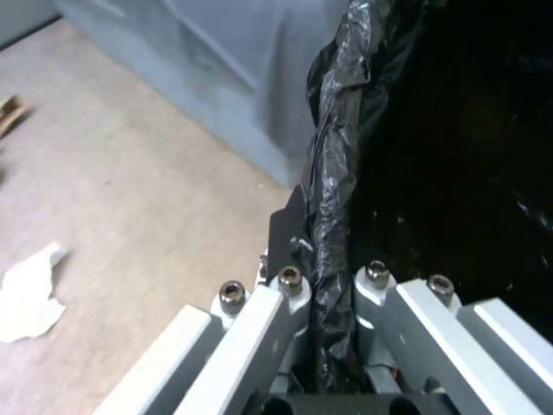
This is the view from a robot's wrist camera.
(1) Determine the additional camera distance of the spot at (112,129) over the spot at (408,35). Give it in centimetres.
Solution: Approx. 64cm
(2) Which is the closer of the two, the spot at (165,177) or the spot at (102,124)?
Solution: The spot at (165,177)
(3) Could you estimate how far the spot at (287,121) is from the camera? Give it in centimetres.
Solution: Approx. 42cm
